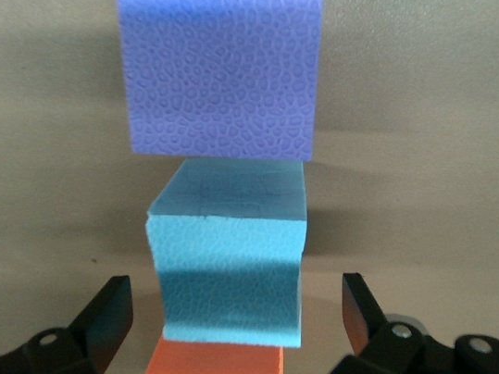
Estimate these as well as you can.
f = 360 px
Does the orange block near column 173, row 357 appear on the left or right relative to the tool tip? left
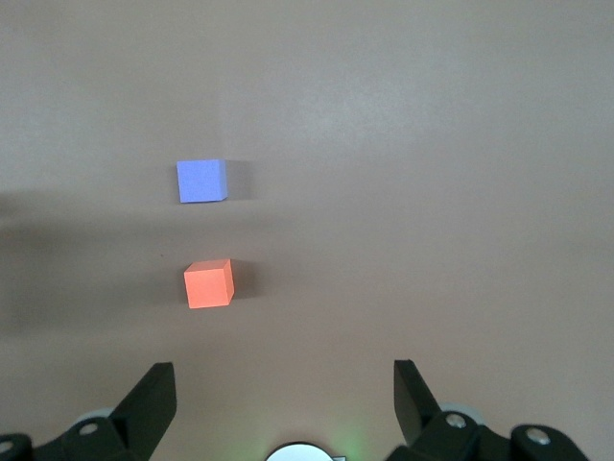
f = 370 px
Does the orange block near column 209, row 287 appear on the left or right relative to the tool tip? left
